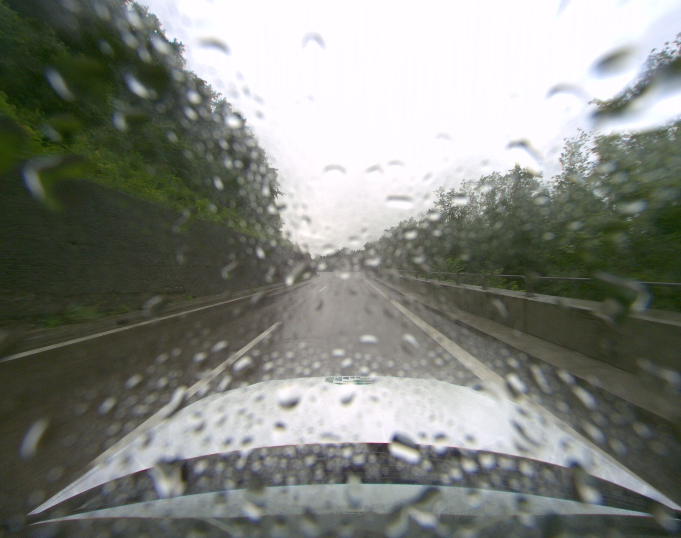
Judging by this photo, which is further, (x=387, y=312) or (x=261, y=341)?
(x=387, y=312)

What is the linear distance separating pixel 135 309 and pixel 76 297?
2.06m

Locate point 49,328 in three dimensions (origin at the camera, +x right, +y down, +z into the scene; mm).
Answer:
(-7313, 1474, 7468)

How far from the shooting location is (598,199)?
32.0ft

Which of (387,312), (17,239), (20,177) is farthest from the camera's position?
(387,312)

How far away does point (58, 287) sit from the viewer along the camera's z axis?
7.97 m

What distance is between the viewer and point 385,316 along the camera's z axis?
38.2m

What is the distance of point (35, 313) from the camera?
725 centimetres

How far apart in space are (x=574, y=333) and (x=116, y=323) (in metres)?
10.9

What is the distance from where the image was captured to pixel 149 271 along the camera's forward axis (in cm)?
1181

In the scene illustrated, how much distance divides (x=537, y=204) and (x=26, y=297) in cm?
2308

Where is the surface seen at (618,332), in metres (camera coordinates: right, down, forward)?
(3.60, 0.81, 3.71)

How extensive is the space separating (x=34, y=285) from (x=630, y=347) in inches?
477

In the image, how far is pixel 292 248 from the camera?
47971 millimetres

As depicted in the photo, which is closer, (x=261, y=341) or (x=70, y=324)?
(x=261, y=341)

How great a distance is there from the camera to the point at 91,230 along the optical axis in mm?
9635

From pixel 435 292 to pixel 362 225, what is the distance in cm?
2722

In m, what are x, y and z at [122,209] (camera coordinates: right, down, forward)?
(-8.53, -2.32, 11.56)

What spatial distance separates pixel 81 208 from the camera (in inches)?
379

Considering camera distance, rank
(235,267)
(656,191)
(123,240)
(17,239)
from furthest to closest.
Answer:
(235,267) → (123,240) → (17,239) → (656,191)

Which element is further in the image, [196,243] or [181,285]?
[196,243]

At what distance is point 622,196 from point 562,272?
296 cm

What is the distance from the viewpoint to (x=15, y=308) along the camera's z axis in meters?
6.89
